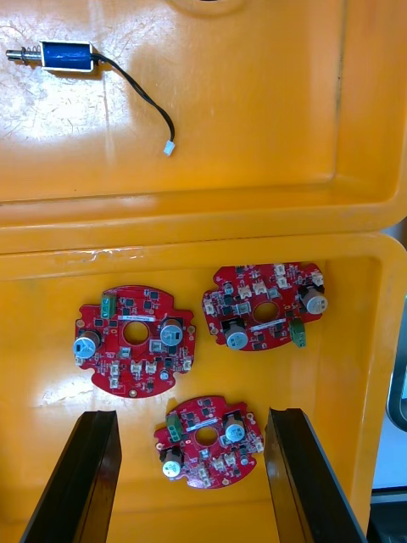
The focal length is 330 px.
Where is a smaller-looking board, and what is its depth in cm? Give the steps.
Pixel: (231, 444)
Endpoints: (159, 456), (258, 429)
Apparent size = √((258 − 159)² + (456 − 429)²) = 103 px
True size ≈ 9.0 cm
Depth = focal length × true size / apparent size = 330 × 9.0 / 103 = 28.8 cm
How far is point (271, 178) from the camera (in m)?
0.232
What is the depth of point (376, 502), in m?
0.355
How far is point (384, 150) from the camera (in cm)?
17.8
